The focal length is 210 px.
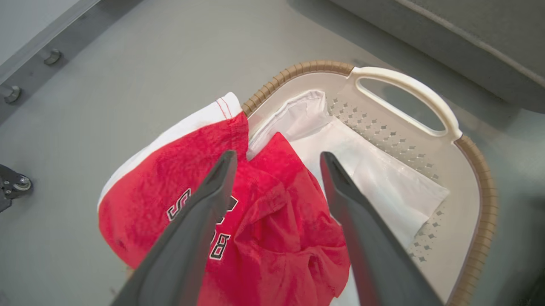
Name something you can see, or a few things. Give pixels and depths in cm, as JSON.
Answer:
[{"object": "white basket", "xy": [451, 170], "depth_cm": 19.9}, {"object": "red garment", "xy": [272, 221], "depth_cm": 18.9}, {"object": "white liner", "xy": [383, 170], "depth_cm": 25.8}]

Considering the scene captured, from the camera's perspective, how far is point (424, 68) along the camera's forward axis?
37.6 centimetres

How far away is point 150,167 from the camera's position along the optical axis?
0.450 feet

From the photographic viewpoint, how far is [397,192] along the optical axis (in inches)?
9.66

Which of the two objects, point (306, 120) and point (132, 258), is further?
point (306, 120)

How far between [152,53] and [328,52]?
34.2 cm

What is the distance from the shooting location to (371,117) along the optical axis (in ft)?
0.780

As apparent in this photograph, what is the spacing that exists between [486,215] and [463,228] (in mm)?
21

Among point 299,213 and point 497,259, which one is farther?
point 497,259

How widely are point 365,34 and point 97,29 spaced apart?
21.84 inches

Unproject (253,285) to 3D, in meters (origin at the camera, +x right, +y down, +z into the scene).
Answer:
(-0.015, 0.108, 0.156)

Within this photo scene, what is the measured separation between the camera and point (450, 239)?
182 millimetres

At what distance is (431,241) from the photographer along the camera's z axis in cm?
19.9

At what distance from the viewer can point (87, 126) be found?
1.168 feet

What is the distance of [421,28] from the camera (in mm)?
291

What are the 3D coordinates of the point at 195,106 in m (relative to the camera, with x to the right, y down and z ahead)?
(-0.137, -0.069, 0.363)

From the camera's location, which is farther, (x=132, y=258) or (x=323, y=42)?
(x=323, y=42)

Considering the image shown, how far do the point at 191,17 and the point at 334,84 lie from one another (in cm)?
37.0
